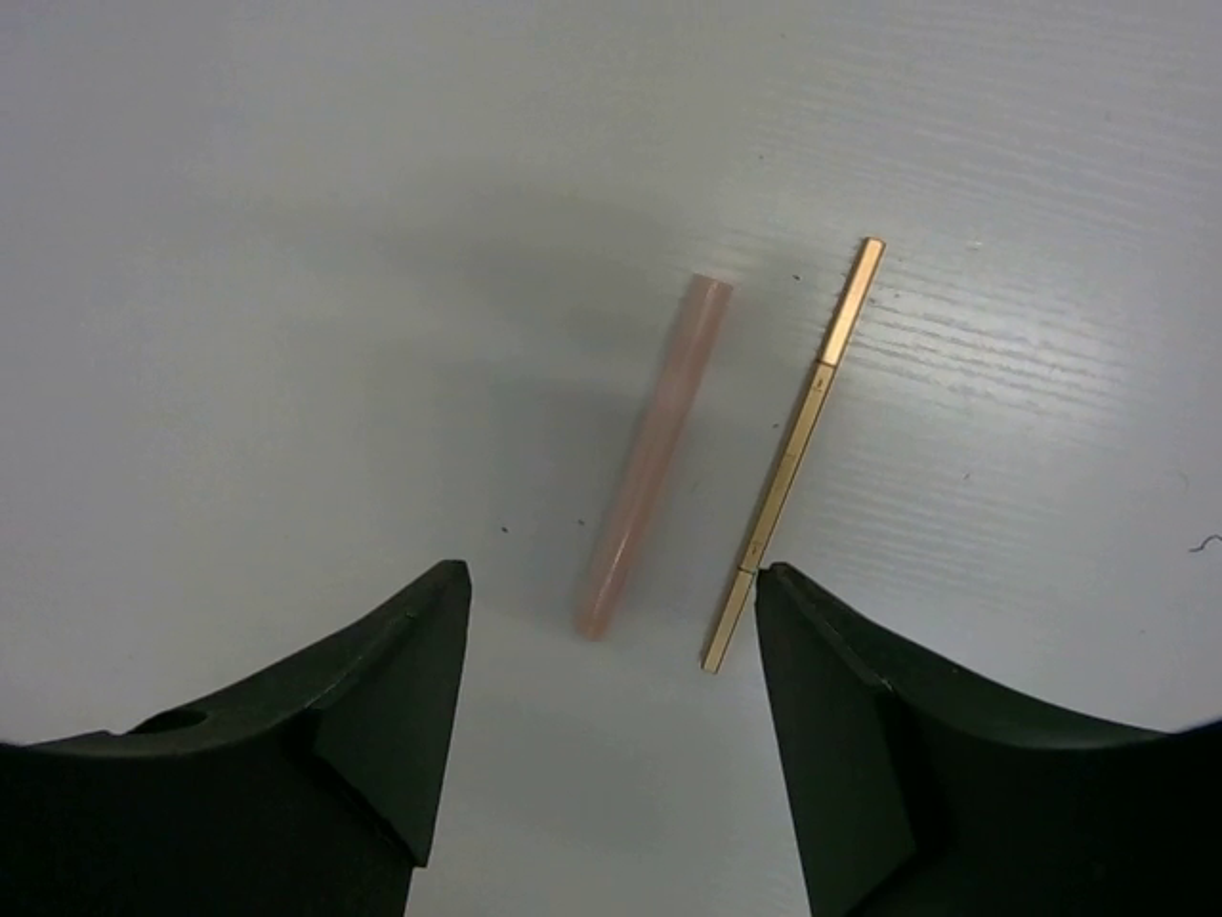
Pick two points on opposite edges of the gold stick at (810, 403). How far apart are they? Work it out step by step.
True size ~ 15.3 cm
Opposite edges: (706, 669), (876, 239)
Apparent size = sqrt((876 - 706)**2 + (669 - 239)**2) = 462 px
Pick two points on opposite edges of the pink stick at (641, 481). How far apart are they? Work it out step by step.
True size ~ 13.1 cm
Opposite edges: (586, 634), (715, 279)
Apparent size = sqrt((715 - 586)**2 + (634 - 279)**2) = 378 px
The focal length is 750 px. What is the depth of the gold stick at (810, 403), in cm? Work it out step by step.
Distance from the camera = focal length * true size / apparent size = 750 * 15.3 / 462 = 24.8 cm
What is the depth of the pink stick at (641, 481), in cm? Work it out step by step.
Distance from the camera = focal length * true size / apparent size = 750 * 13.1 / 378 = 26.0 cm
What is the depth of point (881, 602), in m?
0.25
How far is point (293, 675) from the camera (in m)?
0.09
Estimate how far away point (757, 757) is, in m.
0.27
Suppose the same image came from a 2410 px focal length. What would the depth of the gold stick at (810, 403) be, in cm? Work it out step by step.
Distance from the camera = focal length * true size / apparent size = 2410 * 15.3 / 462 = 79.8 cm
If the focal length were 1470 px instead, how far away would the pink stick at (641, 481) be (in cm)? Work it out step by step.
Distance from the camera = focal length * true size / apparent size = 1470 * 13.1 / 378 = 50.9 cm
